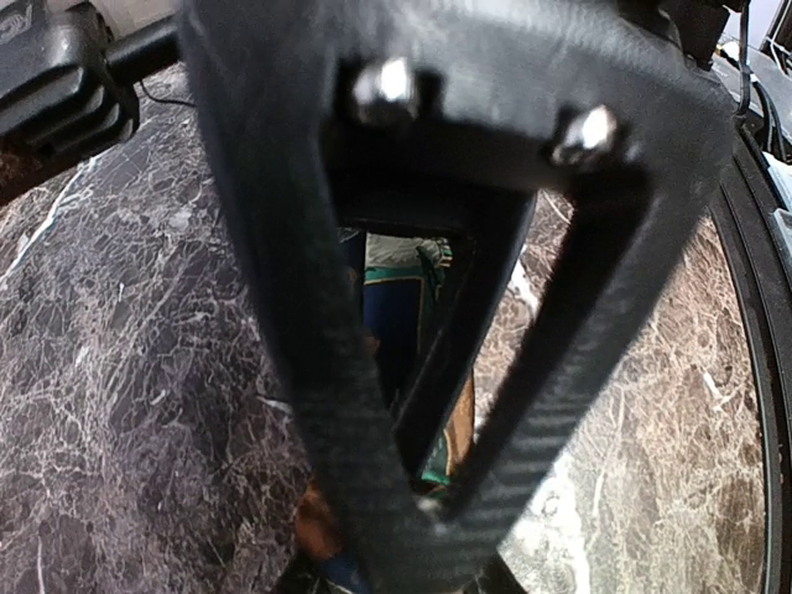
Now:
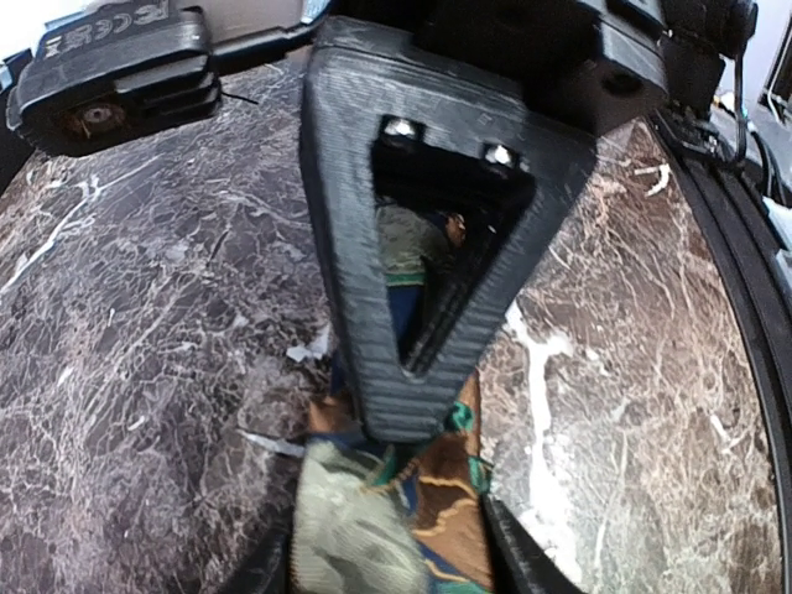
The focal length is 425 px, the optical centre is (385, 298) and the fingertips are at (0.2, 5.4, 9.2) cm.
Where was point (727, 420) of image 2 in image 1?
[719, 377]
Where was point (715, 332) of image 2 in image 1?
[711, 289]
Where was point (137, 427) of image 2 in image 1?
[160, 401]
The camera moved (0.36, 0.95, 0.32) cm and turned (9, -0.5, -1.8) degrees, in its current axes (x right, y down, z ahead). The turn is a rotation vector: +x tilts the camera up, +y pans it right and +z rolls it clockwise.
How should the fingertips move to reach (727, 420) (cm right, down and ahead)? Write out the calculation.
Match in image 1: (719, 377)
Lens distortion: too large to triangulate
Estimated depth ≈ 11.4 cm
Right of the camera ≈ 12.3 cm
Down from the camera ≈ 4.4 cm
From the fingertips = (right, down, depth) − fingertips = (12.3, 4.4, 11.4) − (0.2, 5.4, 9.2) = (12.1, -1.0, 2.2) cm
Would closing now pinch that exact spot? no
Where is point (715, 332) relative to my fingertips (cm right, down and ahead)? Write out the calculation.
Match in image 1: (711, 289)
Lens distortion: too large to triangulate
Estimated depth ≈ 14.0 cm
Right of the camera ≈ 13.8 cm
Down from the camera ≈ 1.4 cm
From the fingertips = (right, down, depth) − fingertips = (13.8, 1.4, 14.0) − (0.2, 5.4, 9.2) = (13.6, -4.0, 4.8) cm
Would closing now pinch that exact spot? no
